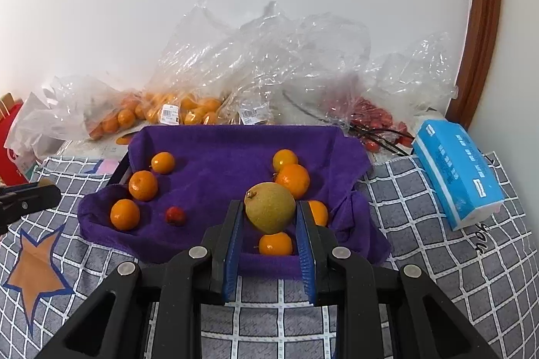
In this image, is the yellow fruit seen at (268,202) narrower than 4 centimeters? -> Yes.
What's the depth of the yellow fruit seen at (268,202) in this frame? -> Around 0.108 meters.
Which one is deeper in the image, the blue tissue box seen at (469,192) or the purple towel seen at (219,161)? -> The purple towel.
